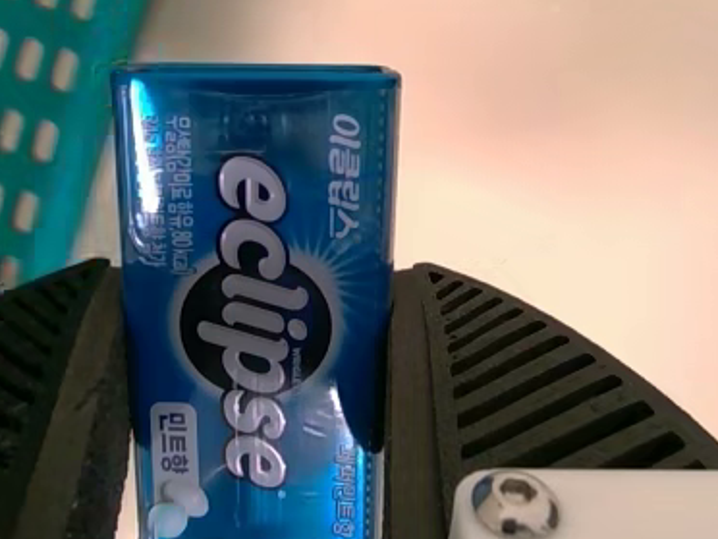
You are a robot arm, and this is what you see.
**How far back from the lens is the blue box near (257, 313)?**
0.108 meters

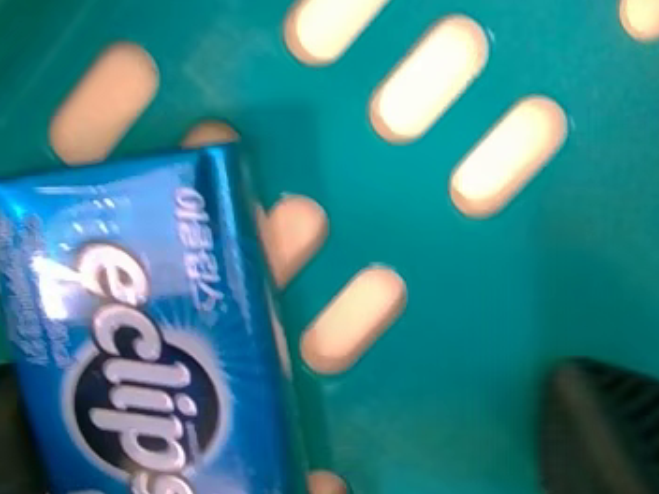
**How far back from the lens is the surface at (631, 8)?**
0.117 meters

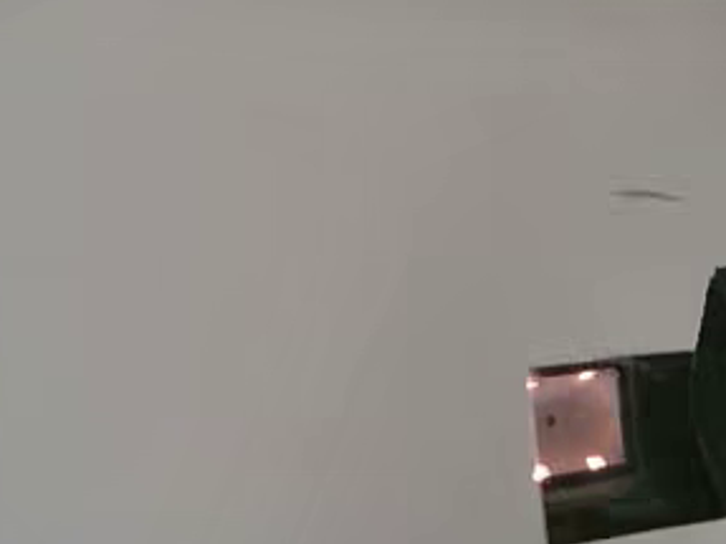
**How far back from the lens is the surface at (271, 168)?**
0.320 meters

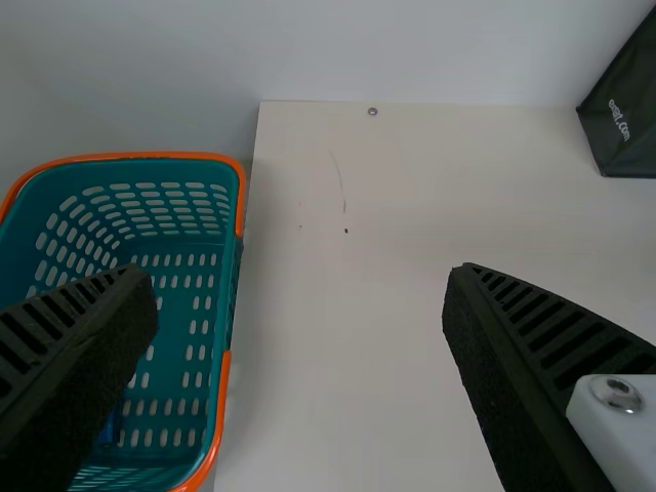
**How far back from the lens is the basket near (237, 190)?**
0.456 meters

